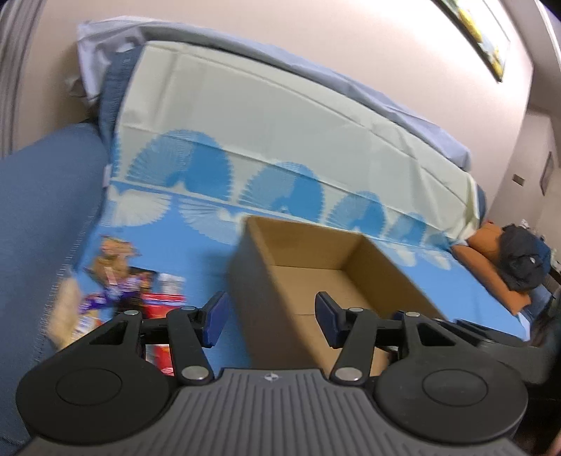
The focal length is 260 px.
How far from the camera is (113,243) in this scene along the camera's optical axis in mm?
365

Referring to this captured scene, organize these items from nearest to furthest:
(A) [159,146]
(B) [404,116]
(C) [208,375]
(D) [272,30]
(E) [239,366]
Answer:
1. (C) [208,375]
2. (E) [239,366]
3. (A) [159,146]
4. (D) [272,30]
5. (B) [404,116]

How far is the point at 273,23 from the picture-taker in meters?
0.64

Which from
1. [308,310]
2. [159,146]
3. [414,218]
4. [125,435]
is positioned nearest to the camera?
[125,435]

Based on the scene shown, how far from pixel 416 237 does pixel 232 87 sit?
964 millimetres

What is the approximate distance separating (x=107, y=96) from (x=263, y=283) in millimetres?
565

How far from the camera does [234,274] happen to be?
1.484ft

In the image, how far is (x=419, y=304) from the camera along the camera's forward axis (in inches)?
16.28

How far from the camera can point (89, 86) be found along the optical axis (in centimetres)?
44.8

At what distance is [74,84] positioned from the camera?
44.7 centimetres

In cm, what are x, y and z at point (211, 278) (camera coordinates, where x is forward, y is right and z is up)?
(47.2, -11.6, -8.2)

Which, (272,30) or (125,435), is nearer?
(125,435)

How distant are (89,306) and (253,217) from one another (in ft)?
1.00

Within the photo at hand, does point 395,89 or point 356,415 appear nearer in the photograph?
point 356,415

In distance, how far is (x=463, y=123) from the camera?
104.9 cm

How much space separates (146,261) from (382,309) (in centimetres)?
47.2

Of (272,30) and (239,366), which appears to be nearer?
(239,366)

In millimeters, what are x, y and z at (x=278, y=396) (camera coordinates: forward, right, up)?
(52, 1, -37)

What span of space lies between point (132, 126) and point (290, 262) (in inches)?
19.23

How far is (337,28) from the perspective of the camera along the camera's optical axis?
69.9 cm

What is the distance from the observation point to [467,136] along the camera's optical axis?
43.05 inches

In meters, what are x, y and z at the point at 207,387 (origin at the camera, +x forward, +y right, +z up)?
(0.054, -0.016, -0.037)

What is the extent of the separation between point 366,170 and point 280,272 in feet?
1.72
